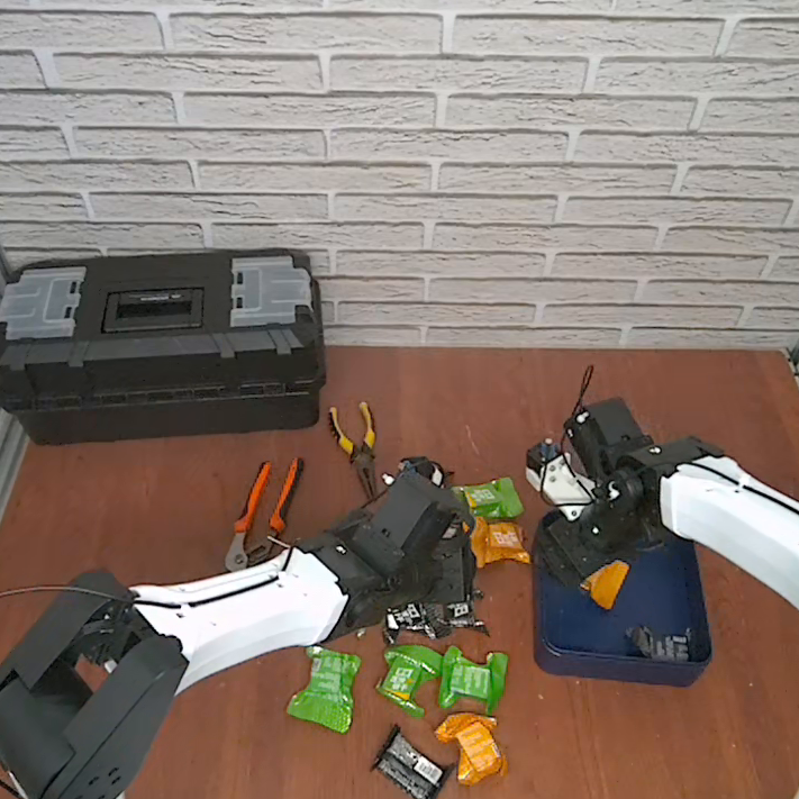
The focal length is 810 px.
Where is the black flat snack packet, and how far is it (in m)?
(408, 768), 0.833 m
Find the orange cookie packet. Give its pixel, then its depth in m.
(479, 755), 0.843 m
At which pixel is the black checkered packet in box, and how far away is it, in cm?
(673, 647), 91.1 cm
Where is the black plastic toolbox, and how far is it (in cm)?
(135, 345), 99.4 cm
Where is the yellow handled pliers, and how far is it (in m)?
(371, 433), 1.116 m
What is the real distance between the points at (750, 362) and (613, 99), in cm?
48.6
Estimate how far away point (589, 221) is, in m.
1.098
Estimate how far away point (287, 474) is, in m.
1.065
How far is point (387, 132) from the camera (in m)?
1.000
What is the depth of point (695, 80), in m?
0.947
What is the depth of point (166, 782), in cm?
84.0
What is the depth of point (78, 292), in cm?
104.2
